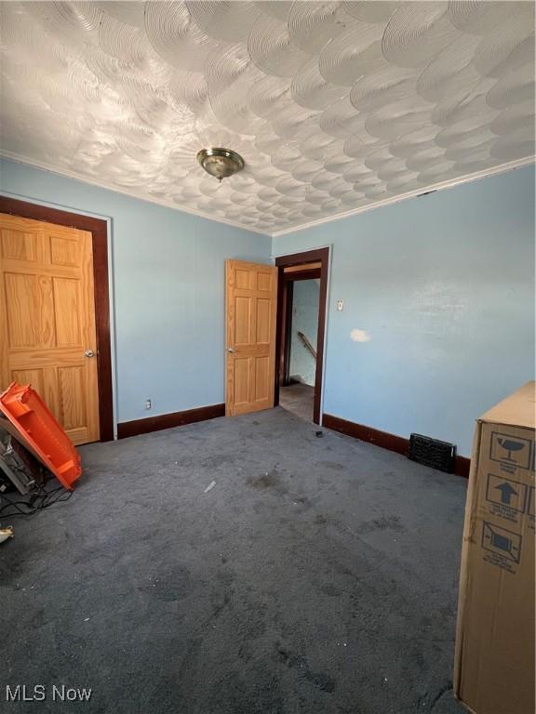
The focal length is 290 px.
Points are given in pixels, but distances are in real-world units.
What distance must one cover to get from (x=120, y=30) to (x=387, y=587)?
111 inches

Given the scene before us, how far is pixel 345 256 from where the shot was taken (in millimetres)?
3332

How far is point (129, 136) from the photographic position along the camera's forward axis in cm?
196

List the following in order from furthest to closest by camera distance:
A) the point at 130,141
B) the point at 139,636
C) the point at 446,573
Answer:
the point at 130,141 > the point at 446,573 > the point at 139,636

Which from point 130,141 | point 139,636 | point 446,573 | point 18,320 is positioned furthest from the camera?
point 18,320

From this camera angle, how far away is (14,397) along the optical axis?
2020 mm

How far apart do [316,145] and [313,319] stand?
419 cm

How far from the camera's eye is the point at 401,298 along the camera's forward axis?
114 inches

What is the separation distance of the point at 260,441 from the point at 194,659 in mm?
2053

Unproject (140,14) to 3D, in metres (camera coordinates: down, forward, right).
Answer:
(-1.38, 1.18, -0.51)

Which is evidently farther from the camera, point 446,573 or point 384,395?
point 384,395

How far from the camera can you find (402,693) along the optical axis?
103cm

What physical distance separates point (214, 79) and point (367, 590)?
2661 mm

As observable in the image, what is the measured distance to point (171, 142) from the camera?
204cm

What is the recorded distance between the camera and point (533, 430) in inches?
27.8

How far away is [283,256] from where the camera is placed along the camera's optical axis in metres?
4.03

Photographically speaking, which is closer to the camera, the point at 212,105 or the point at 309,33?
the point at 309,33

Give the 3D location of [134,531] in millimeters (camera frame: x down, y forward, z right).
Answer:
(1067, 1788, -816)

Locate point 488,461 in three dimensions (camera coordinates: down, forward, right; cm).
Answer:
(28, 78, 59)

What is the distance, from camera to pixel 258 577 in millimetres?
1481

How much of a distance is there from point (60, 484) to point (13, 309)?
1509 millimetres

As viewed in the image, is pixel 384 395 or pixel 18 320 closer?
pixel 18 320

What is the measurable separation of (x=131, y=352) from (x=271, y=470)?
1.89m
